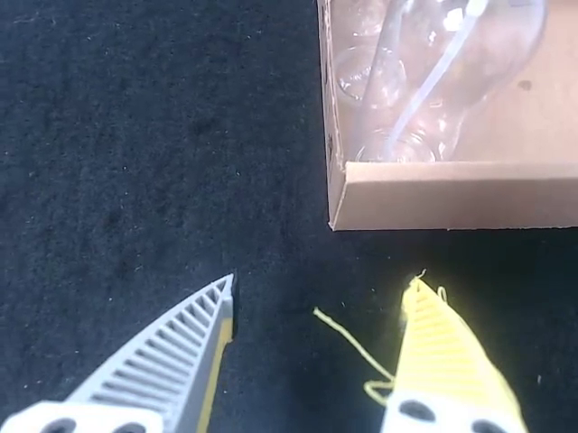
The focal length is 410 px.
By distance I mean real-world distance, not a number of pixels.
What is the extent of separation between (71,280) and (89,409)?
114 millimetres

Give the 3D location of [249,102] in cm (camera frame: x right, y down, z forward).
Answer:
(-1.4, -5.3, 20.2)

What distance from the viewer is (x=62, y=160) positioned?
7.55 inches

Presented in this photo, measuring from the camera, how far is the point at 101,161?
0.191 m

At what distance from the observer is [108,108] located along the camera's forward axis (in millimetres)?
202

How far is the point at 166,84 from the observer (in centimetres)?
20.7

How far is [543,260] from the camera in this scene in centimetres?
17.1

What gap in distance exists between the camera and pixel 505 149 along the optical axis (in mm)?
193

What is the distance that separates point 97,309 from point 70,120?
0.094 metres

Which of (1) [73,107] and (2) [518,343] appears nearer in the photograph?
(2) [518,343]

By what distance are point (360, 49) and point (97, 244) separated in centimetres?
15.9

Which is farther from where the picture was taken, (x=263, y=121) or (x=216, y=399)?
(x=263, y=121)

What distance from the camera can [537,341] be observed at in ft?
0.524

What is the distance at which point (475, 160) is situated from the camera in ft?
0.627

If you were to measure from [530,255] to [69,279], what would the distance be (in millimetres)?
192

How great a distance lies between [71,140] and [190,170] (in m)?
0.059

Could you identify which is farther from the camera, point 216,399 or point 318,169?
point 318,169

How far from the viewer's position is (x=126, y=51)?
21.4cm

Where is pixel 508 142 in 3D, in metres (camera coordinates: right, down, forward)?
(0.109, -0.032, 0.194)

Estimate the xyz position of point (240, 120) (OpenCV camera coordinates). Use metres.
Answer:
(-0.018, -0.044, 0.199)
